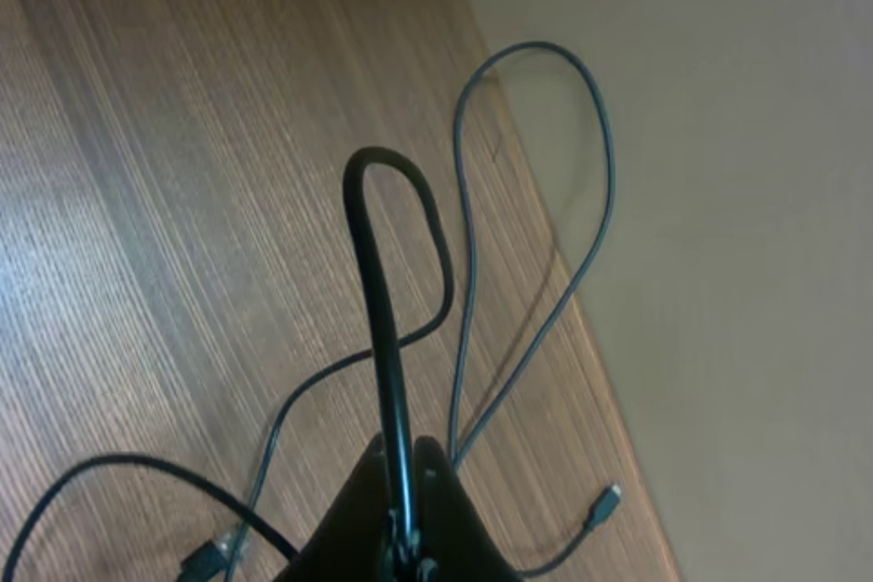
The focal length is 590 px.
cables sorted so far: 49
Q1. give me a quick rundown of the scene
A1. Dark cables lie in loose loops on a wood-grain surface, with one loop hanging past its edge over a plain greyish area. Two connectors are visible near the bottom, and the dark gripper comes in from the bottom edge.

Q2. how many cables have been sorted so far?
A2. 49 cables

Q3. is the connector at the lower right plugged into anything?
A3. No, its end is free.

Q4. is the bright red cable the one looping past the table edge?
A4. No, that cable is dark grey-blue, not red.

Q5. Is the fingertip distance to the small plug at pixel (603,504) shorter than 50 cm? (yes/no)
A5. yes

